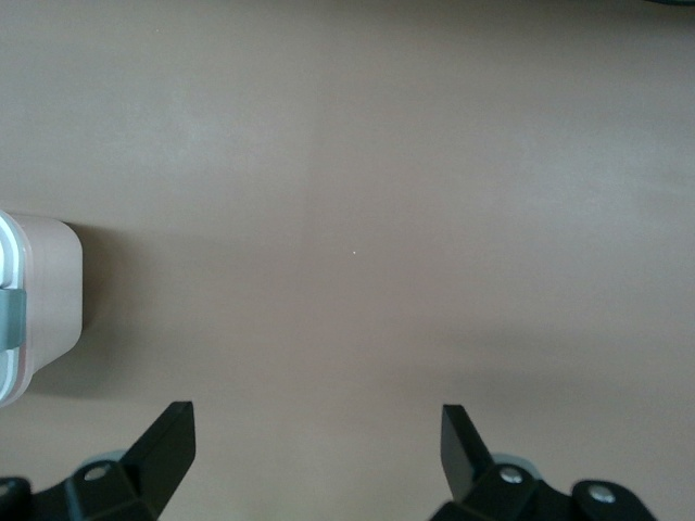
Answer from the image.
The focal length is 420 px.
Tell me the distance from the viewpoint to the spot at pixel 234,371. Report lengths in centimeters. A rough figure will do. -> Roughly 62 cm.
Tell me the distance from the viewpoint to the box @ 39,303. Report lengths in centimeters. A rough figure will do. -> Roughly 48 cm.
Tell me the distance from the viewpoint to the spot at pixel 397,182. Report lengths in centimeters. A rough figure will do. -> Roughly 59 cm.
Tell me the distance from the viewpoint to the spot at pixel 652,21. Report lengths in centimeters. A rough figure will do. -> Roughly 56 cm.
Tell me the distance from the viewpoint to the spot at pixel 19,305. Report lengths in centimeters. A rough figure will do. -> Roughly 43 cm.
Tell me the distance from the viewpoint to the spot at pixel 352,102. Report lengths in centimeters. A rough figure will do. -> Roughly 57 cm.
